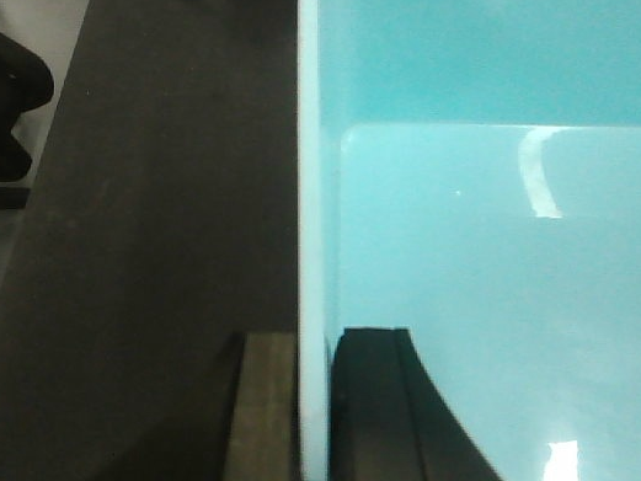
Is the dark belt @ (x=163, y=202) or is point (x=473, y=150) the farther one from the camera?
dark belt @ (x=163, y=202)
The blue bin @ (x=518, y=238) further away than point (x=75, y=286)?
Nope.
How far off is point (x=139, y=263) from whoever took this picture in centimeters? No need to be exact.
50
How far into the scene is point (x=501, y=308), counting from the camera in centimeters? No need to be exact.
21
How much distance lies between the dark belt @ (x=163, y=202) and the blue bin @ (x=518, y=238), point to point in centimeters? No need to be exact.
37
